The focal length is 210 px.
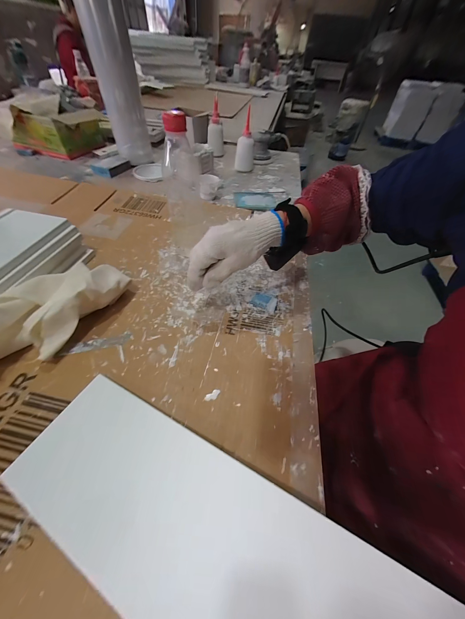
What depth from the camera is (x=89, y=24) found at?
0.520m

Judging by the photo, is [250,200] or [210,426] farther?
[250,200]

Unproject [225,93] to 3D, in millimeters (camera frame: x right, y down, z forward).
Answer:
(-58, -1851, 1838)

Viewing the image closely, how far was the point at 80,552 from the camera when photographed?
0.174 metres

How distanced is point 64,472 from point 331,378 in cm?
37.1

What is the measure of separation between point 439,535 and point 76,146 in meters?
1.229

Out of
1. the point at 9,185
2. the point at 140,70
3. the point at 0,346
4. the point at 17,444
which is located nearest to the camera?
the point at 17,444

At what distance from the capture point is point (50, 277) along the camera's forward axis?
1.096 feet

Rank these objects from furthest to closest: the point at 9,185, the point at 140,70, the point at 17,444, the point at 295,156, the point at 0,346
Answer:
the point at 140,70
the point at 295,156
the point at 9,185
the point at 0,346
the point at 17,444

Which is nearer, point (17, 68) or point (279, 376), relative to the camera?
point (279, 376)

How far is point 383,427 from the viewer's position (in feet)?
0.940

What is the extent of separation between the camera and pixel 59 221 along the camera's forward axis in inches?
14.92

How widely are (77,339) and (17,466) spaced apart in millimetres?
154

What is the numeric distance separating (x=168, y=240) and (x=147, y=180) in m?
0.333

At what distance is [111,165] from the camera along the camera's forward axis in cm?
68.6

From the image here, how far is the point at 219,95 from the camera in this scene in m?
1.845

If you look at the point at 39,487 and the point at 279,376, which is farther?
the point at 279,376

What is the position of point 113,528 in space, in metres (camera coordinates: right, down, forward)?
(-0.103, 0.190, 0.187)

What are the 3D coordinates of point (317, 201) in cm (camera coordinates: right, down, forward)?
(11.7, -14.9, 29.6)

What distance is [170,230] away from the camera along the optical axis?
1.639 ft

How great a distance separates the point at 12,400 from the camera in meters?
0.261

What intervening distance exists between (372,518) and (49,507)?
1.277 ft

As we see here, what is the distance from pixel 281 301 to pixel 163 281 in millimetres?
222
